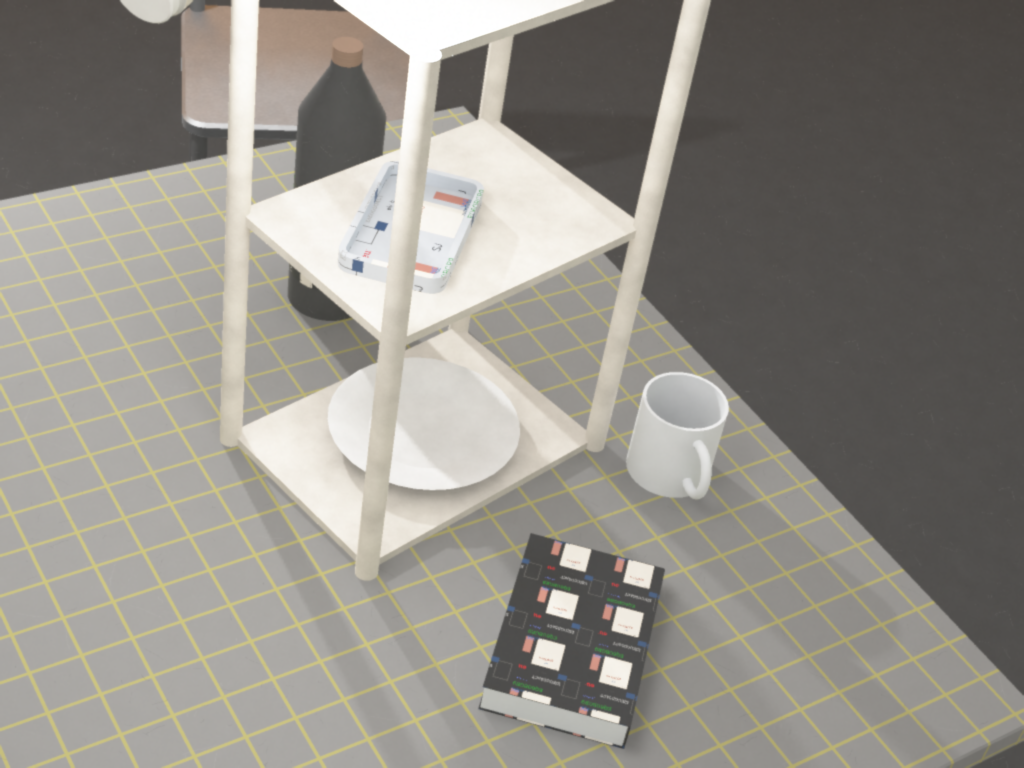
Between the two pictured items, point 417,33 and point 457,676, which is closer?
point 417,33

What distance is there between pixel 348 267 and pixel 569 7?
0.974ft

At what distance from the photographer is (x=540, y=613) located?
1.459 metres

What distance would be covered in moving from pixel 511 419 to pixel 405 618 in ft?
0.876

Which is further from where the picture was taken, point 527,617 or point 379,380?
point 527,617

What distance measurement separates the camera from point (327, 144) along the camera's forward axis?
162.1 cm

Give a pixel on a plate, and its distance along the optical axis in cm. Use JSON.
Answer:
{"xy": [432, 425], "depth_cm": 164.7}

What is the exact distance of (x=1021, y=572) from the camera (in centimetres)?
296.7

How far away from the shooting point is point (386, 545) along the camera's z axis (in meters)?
1.524

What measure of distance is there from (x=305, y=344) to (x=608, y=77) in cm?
248.5

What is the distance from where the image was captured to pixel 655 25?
430.0 cm

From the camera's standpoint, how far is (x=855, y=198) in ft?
12.509

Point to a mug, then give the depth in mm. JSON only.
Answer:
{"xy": [671, 447], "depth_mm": 1593}

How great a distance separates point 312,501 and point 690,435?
365 millimetres

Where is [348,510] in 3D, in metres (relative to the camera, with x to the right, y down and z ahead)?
(-0.154, 0.119, 1.550)

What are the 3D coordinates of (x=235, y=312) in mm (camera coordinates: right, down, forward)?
(-250, -65, 1495)

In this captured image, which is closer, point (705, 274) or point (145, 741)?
point (145, 741)

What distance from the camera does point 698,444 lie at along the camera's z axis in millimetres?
1581

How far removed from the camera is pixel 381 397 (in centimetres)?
135.4
